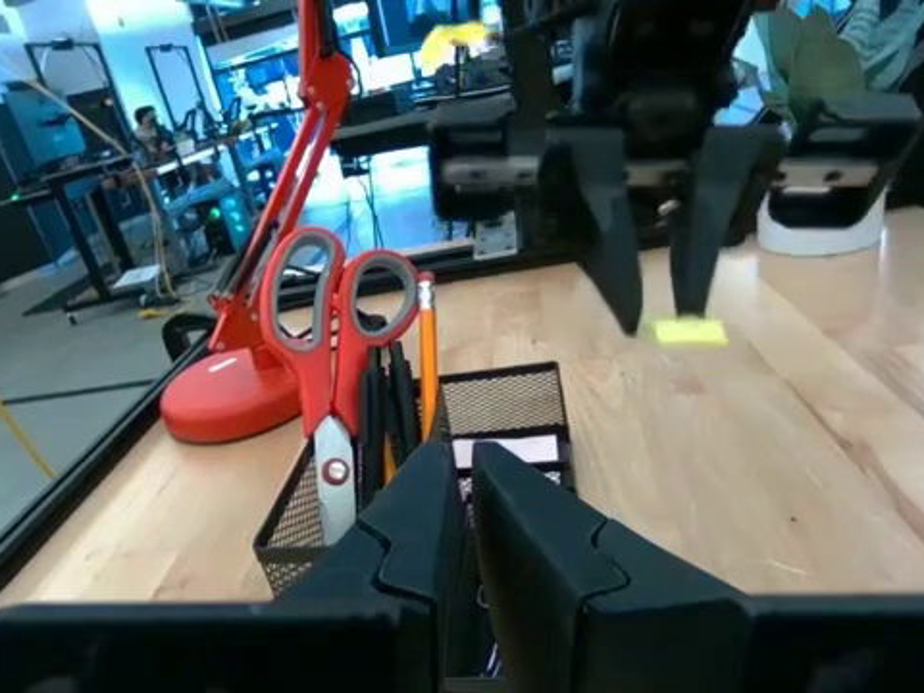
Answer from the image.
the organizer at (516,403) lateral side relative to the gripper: right
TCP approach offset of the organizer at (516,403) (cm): 25
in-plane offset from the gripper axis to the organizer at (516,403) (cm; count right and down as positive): 6, 10
